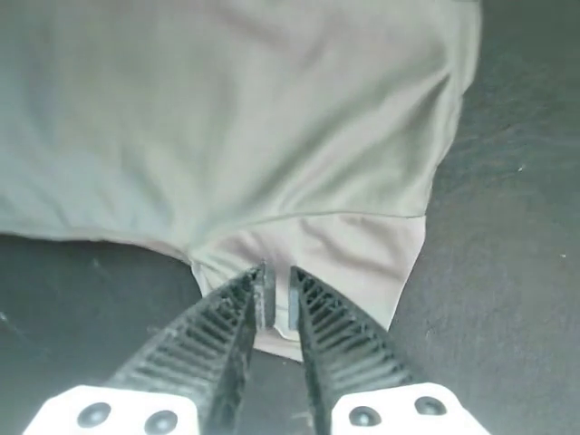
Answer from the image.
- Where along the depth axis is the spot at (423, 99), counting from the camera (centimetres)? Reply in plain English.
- In this image, the depth of the spot at (423, 99) is roughly 23.2 cm.
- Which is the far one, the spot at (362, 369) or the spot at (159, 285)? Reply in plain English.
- When the spot at (362, 369) and the spot at (159, 285) are compared by camera distance, the farther is the spot at (159, 285).
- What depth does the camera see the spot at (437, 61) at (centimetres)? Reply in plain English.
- Along the camera's viewing axis, the spot at (437, 61) is 22.8 cm out.
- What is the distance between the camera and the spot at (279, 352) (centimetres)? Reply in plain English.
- Seen from the camera, the spot at (279, 352) lies at a depth of 25.7 cm.
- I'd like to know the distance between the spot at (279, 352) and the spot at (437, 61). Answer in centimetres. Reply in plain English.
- The distance of the spot at (279, 352) from the spot at (437, 61) is about 19.5 cm.
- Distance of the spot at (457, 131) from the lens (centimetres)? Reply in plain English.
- The range from the camera to the spot at (457, 131) is 23.7 cm.
